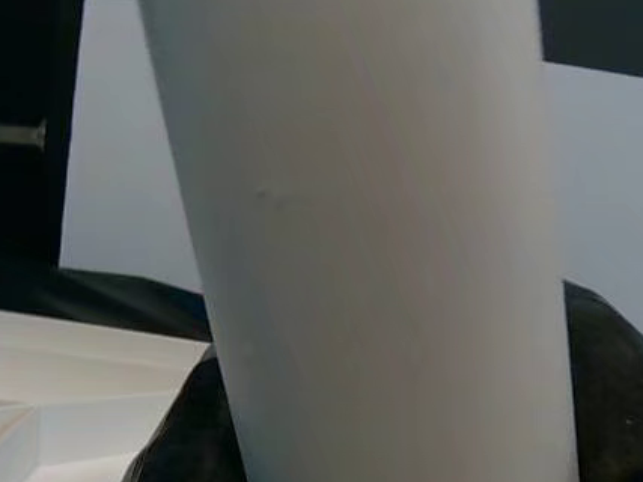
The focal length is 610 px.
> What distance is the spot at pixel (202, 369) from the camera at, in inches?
Around 2.8 in.
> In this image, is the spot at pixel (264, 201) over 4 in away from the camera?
No.
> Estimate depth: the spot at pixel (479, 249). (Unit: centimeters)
Somewhere near 5.4 cm.
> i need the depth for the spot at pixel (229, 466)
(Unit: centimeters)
I'd estimate 5.8 cm.
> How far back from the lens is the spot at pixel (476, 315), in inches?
The camera is 2.1 in from the spot at pixel (476, 315).
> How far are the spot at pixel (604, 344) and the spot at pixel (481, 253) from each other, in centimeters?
2.1 cm or so.
